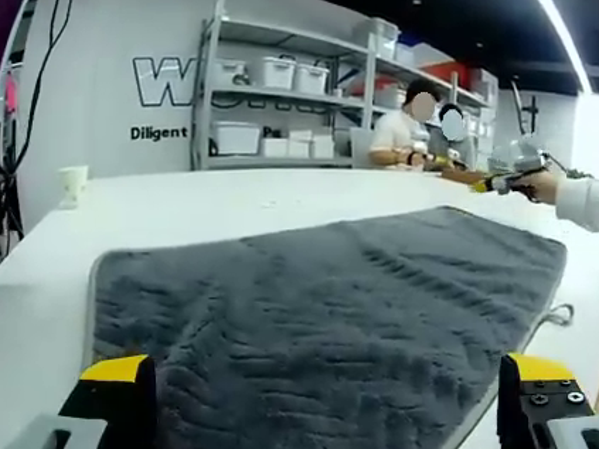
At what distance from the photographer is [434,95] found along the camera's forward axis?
1771 mm

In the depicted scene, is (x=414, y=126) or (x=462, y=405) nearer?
(x=462, y=405)

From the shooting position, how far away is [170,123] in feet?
8.003

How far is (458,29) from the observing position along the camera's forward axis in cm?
309.7

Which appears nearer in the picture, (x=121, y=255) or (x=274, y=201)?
(x=121, y=255)

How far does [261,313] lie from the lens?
0.226m

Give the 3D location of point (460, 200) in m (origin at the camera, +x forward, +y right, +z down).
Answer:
(0.819, 0.490, -0.075)

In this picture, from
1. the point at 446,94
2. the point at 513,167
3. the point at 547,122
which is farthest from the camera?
the point at 547,122

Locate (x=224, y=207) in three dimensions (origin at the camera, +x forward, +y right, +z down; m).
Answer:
(0.553, -0.142, -0.032)

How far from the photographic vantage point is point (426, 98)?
1760mm

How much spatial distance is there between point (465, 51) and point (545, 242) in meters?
4.994

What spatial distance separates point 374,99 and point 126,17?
275.7cm

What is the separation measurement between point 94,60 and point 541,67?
252.22 inches

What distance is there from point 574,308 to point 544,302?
0.046 metres

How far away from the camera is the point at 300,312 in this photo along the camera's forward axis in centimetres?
23.1

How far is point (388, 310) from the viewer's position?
0.236 m

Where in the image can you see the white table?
(232, 194)

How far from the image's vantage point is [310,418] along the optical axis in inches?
5.17
